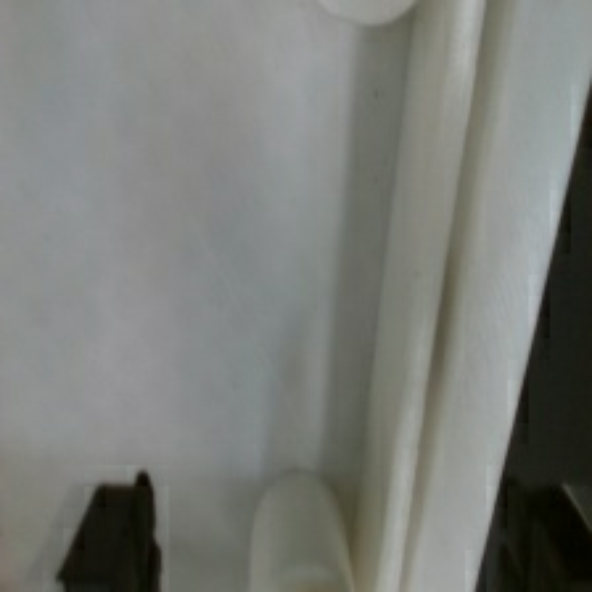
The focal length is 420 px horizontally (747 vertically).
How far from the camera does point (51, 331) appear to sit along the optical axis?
0.434ft

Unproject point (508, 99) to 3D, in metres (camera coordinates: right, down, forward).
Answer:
(0.048, -0.025, 0.096)

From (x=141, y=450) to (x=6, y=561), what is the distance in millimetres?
55

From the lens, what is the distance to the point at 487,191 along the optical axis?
10.1cm

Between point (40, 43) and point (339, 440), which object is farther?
point (339, 440)

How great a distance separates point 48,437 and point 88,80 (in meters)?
0.072

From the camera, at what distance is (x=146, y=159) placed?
0.121 metres

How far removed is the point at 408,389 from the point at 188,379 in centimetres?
7.2

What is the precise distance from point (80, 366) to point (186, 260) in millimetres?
41

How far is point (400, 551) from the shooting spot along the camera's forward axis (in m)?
0.128

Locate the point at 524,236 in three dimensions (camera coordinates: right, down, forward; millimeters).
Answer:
(55, -8, 103)

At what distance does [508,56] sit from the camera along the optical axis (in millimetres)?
93

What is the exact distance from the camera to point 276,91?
0.386 feet

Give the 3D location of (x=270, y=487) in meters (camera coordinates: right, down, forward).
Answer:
(-0.010, 0.039, 0.147)

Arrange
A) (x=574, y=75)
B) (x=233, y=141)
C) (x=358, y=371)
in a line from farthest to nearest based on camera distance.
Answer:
(x=358, y=371) > (x=233, y=141) > (x=574, y=75)

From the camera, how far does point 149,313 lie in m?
0.133

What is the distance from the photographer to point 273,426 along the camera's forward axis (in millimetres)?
146

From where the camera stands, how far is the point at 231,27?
11.3 centimetres

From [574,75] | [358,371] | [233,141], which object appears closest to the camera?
[574,75]

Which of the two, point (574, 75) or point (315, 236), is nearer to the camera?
point (574, 75)

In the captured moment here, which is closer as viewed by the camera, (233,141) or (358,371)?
(233,141)

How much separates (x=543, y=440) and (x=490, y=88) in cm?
9.8
